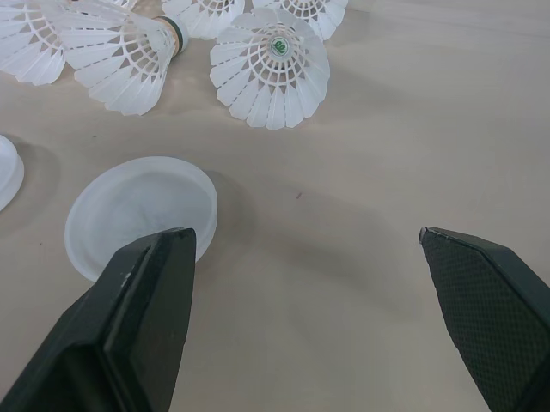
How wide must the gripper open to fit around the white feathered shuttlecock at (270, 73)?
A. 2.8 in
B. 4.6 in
A

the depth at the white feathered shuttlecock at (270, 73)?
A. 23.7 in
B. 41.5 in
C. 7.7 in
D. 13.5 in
C

